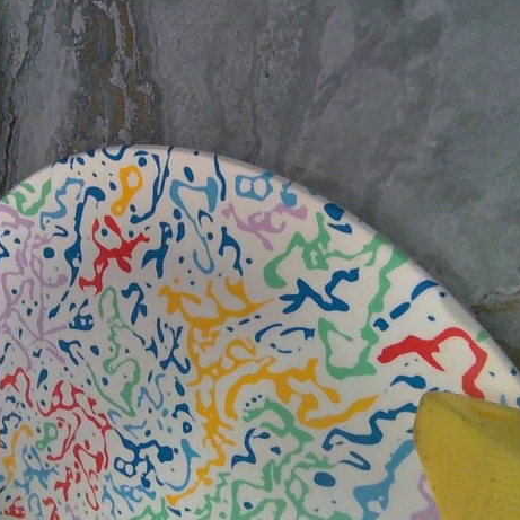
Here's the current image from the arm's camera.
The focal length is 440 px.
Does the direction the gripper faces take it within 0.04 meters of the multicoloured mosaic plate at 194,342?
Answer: Yes
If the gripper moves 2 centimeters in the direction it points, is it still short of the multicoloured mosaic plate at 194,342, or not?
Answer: Yes
